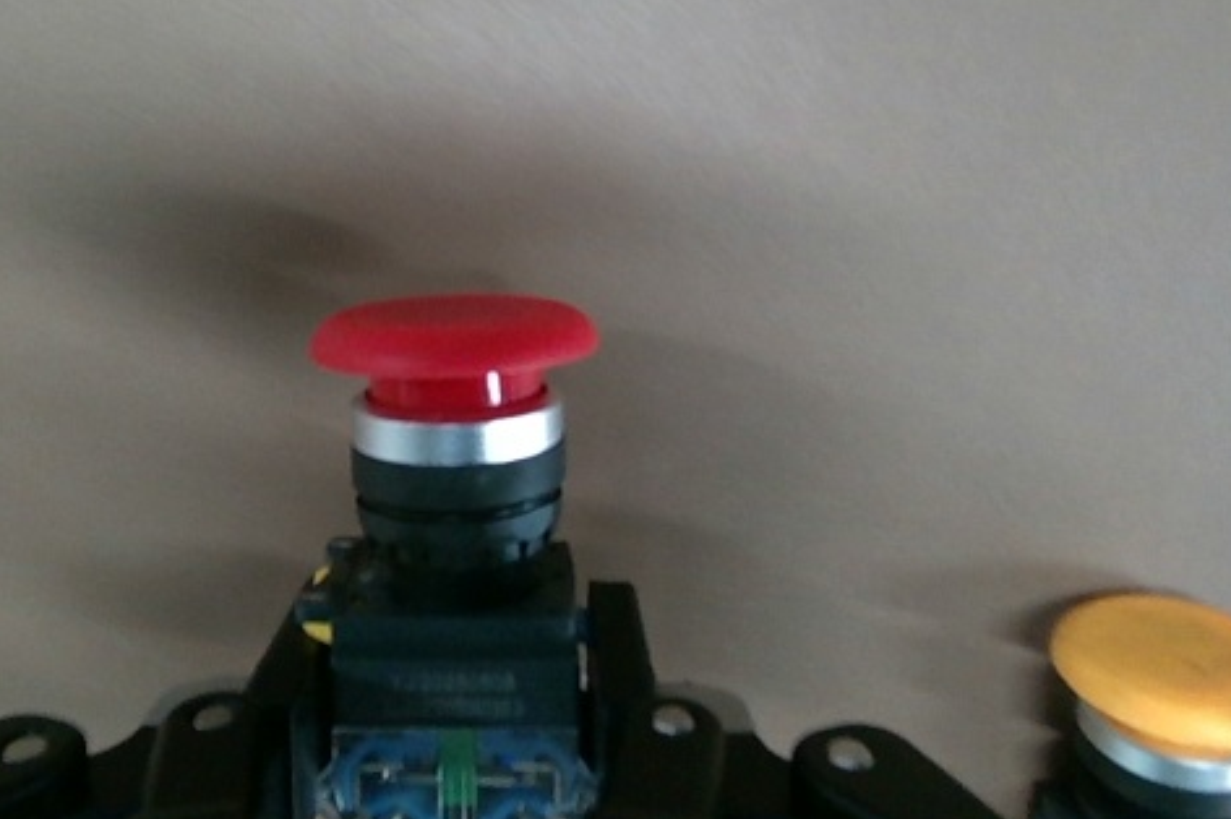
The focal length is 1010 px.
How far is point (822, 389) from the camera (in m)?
0.179
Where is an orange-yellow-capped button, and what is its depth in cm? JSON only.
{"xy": [1180, 674], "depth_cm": 17.5}
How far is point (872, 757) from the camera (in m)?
0.107
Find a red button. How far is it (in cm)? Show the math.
Location: (462, 356)
Opposite edges: (314, 358), (580, 358)
Apparent size = 580 - 314 = 266 px
Physical size ≈ 3.7 cm
Distance from the camera = focal length · physical size / apparent size = 1010 · 3.7 / 266 = 14.0 cm
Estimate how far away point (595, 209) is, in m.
0.171
